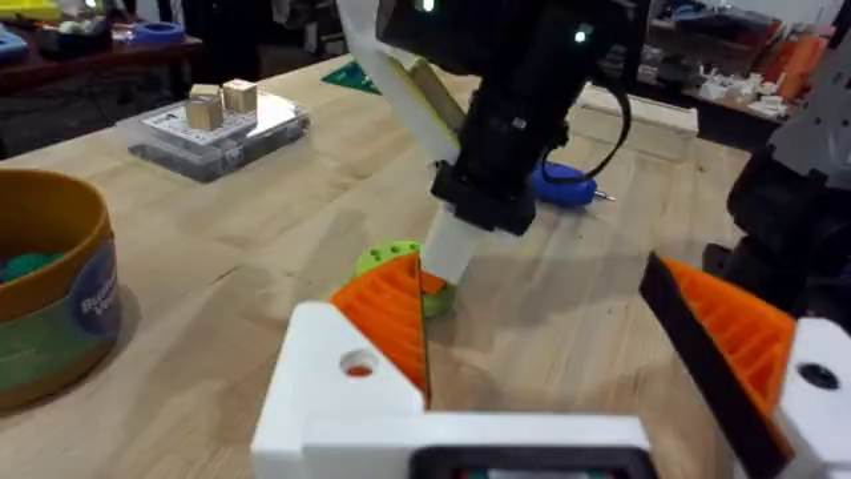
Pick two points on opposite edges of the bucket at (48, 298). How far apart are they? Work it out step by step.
Actual size ≈ 14.2 cm
Opposite edges: (61, 174), (61, 390)
Size in pixels = 390 - 174 = 216 px
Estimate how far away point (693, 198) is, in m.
0.62
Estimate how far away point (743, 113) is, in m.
1.50
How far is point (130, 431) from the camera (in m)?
0.29
